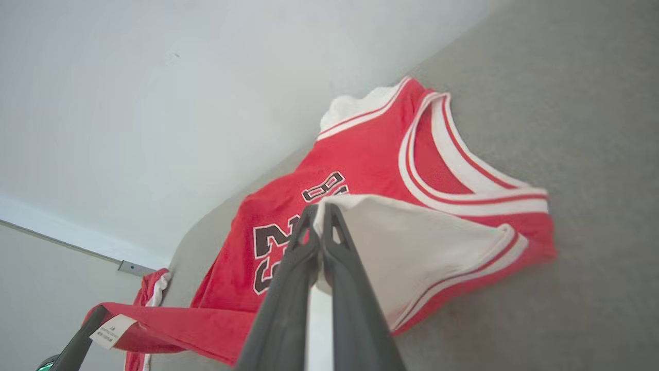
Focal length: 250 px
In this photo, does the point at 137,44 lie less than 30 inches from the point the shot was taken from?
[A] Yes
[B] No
A
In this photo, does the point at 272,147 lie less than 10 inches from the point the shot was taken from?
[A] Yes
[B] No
B
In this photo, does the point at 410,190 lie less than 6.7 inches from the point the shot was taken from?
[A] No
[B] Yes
A
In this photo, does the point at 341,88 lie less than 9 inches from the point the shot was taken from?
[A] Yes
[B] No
B
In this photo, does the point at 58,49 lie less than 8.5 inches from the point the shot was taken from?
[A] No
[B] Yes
A
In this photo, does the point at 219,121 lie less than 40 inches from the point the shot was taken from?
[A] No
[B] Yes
B
